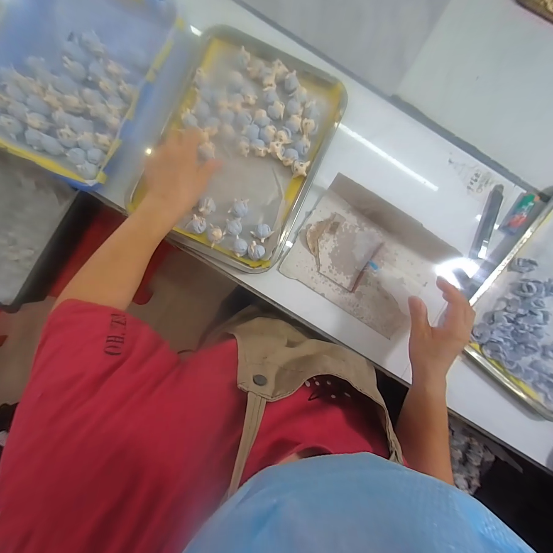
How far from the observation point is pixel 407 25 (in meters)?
0.419

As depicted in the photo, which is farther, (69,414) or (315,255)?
(315,255)

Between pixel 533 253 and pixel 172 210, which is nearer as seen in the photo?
pixel 172 210

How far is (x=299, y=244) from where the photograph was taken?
1.324 feet

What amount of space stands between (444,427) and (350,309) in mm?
205

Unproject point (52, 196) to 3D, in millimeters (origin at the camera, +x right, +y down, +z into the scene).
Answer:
(-602, -216, 642)

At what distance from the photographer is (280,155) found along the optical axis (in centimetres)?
39.1

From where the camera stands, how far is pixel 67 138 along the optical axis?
1.233 feet

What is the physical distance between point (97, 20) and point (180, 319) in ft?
3.472

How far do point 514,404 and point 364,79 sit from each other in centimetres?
62.6

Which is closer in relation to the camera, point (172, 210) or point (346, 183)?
point (172, 210)

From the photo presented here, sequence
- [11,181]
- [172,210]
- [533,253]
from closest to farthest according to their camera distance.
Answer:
[172,210], [533,253], [11,181]

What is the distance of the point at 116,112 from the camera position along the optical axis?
37.8 cm

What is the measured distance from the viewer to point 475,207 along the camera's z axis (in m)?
0.419

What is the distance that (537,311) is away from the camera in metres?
0.402

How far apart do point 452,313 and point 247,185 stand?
36.4 cm

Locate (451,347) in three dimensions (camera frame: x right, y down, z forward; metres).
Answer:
(0.231, 0.094, 0.315)

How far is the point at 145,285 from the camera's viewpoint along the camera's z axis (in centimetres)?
117.3

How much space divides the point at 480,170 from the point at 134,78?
599 millimetres

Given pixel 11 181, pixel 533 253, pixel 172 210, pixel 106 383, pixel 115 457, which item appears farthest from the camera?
pixel 11 181

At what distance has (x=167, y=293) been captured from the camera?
3.943 feet

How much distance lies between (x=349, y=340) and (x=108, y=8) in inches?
26.51

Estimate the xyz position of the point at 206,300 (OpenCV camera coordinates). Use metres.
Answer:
(-0.354, 0.121, 1.207)
